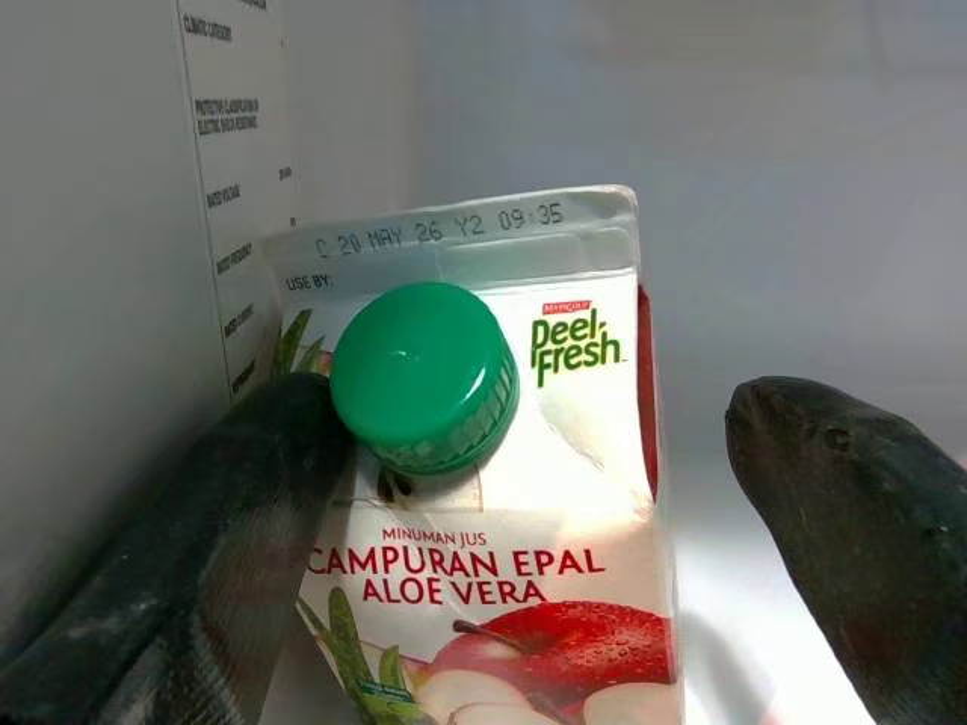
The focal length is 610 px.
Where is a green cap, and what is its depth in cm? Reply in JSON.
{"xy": [423, 378], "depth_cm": 8.2}
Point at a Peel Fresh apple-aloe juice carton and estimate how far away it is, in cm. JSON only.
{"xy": [499, 499], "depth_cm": 8.7}
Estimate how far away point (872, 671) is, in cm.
6.9
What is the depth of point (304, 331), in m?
0.103
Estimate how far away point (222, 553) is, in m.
0.060
